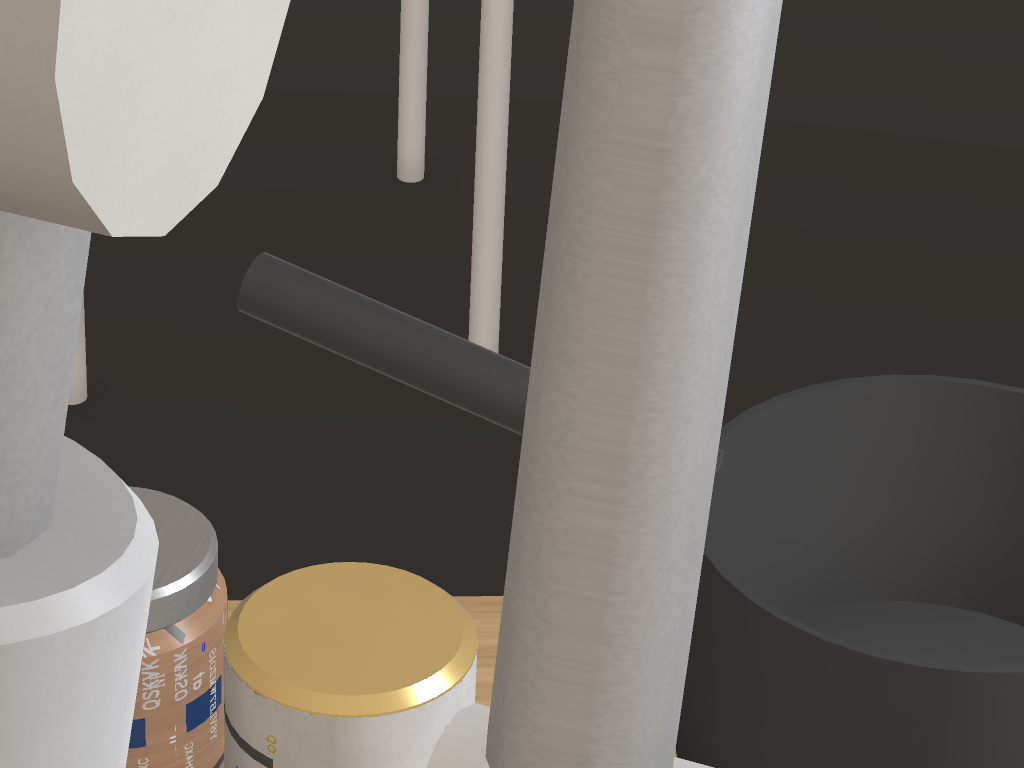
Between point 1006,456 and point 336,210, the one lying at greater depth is point 336,210.
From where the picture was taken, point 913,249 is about 318 cm away.
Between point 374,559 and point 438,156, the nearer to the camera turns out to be point 374,559.
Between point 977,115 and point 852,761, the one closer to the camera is point 852,761.
